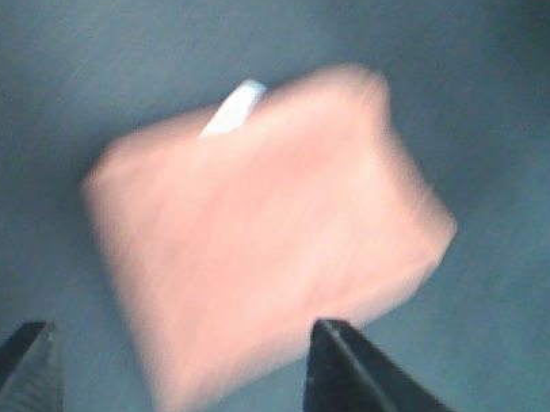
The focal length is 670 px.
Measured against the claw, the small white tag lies right.
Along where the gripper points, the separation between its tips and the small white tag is 28 centimeters.
